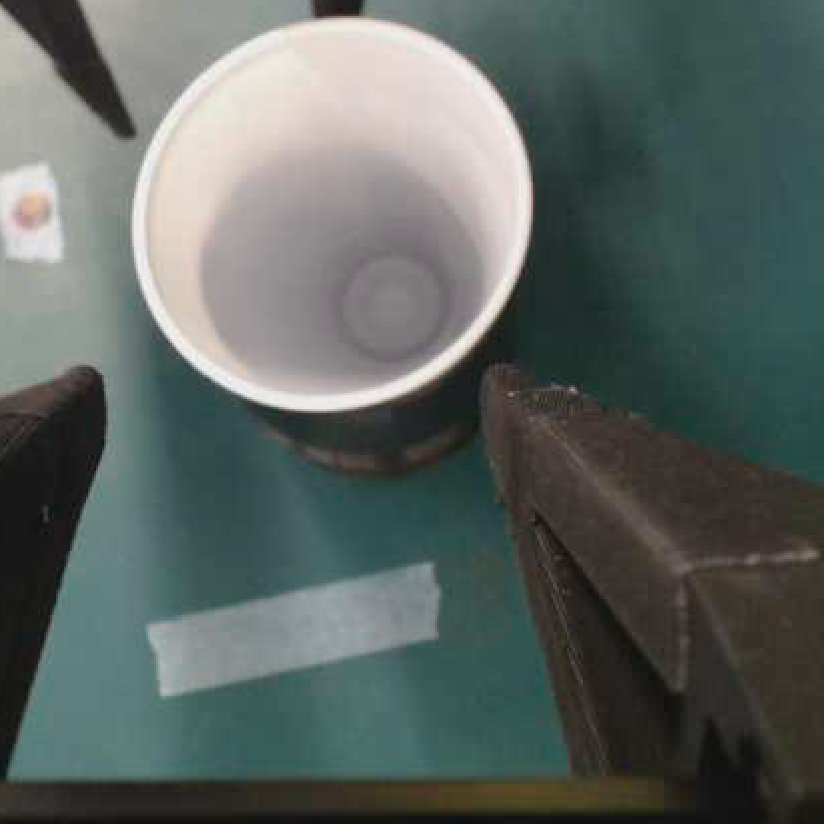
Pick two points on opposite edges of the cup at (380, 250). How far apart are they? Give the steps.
True size ≈ 7.9 cm
Opposite edges: (140, 172), (512, 293)
Size in pixels = √((512 - 140)² + (293 - 172)²) = 391 px
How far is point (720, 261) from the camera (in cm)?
33.5
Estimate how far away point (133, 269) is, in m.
0.358
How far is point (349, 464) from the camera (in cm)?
31.6
